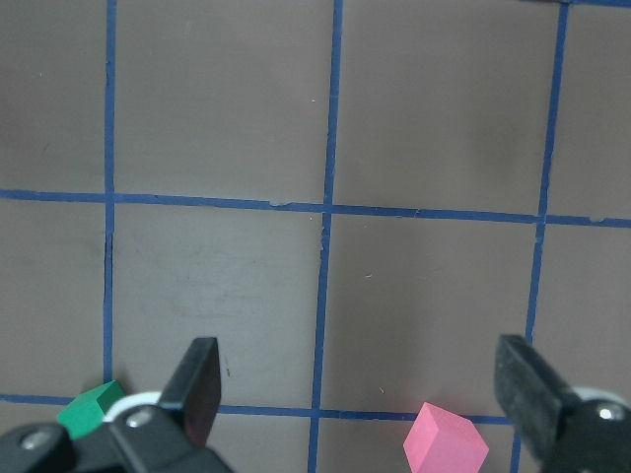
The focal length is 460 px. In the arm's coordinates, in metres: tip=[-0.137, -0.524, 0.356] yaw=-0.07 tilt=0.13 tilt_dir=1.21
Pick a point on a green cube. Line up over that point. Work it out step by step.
Green cube: at (82, 416)
Spot straight below the gripper: (329, 244)
Offset right in the image ≈ -0.257 m
Offset up in the image ≈ -0.166 m
Image right, in the arm's axes = (cos(yaw), sin(yaw)) = (cos(-0.07), sin(-0.07)) = (0.998, -0.070)
Image up, in the arm's axes = (-sin(yaw), cos(yaw)) = (0.070, 0.998)
Move = offset right · image right + offset up · image up = -0.257 · (0.998, -0.070) + (-0.166) · (0.070, 0.998) = (-0.268, -0.148) m
Goal = tip + move = (-0.137, -0.524) + (-0.268, -0.148) = (-0.405, -0.672) m
Length of the move = √((-0.268)² + (-0.148)²) = 0.306 m
Already lined up (within 0.02 m)? 0.306 ≥ 0.02, so no
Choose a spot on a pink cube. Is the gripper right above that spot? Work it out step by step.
Pink cube: at (444, 442)
Spot straight below the gripper: (329, 244)
Offset right in the image ≈ 0.112 m
Offset up in the image ≈ -0.202 m
Image right, in the arm's axes = (cos(yaw), sin(yaw)) = (cos(-0.07), sin(-0.07)) = (0.998, -0.070)
Image up, in the arm's axes = (-sin(yaw), cos(yaw)) = (0.070, 0.998)
Move = offset right · image right + offset up · image up = 0.112 · (0.998, -0.070) + (-0.202) · (0.070, 0.998) = (0.098, -0.209) m
Goal = tip + move = (-0.137, -0.524) + (0.098, -0.209) = (-0.039, -0.733) m
Length of the move = √(0.098² + (-0.209)²) = 0.231 m
Lined up (within 0.02 m)? 0.231 ≥ 0.02, so no
